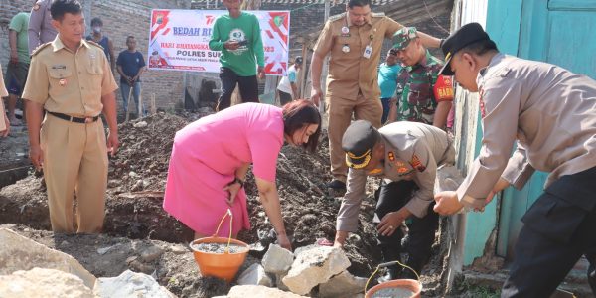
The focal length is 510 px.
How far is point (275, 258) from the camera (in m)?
2.955
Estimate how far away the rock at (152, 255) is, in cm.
353.0
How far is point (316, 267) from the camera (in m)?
2.809
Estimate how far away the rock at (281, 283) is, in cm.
303.1
